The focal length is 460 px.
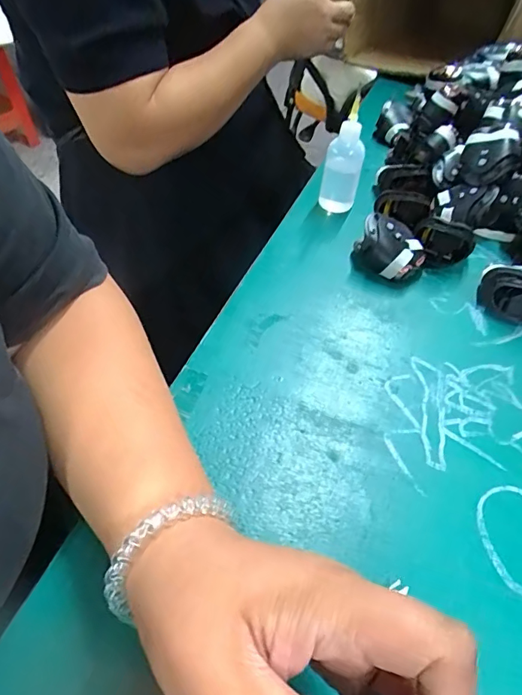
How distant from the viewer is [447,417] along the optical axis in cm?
32.3

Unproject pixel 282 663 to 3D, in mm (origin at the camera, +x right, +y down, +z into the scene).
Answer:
(7, 100, 147)

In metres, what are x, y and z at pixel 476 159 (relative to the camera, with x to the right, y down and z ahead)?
(0.215, -0.188, 0.464)

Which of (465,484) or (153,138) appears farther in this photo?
(153,138)

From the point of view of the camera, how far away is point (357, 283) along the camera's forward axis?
0.419m

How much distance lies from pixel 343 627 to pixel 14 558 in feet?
0.479

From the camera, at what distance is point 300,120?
1.733 metres

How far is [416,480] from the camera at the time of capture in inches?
11.24

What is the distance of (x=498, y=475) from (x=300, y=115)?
168.3 cm

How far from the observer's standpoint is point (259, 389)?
1.069 feet

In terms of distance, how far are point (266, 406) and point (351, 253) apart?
0.660 ft

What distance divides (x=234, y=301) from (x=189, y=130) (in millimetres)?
298

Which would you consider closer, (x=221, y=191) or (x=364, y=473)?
(x=364, y=473)

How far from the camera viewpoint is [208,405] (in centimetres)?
31.5

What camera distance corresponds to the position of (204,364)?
13.32 inches

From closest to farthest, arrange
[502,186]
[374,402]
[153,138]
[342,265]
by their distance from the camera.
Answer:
[374,402], [342,265], [502,186], [153,138]

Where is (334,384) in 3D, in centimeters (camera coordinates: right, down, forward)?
(5.3, 2.7, 33.6)

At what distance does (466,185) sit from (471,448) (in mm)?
307

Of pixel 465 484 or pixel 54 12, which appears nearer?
pixel 465 484

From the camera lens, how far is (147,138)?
55.1cm

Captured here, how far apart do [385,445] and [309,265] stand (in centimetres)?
20.1

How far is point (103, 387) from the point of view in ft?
0.805

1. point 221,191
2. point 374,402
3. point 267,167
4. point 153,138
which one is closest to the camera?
point 374,402
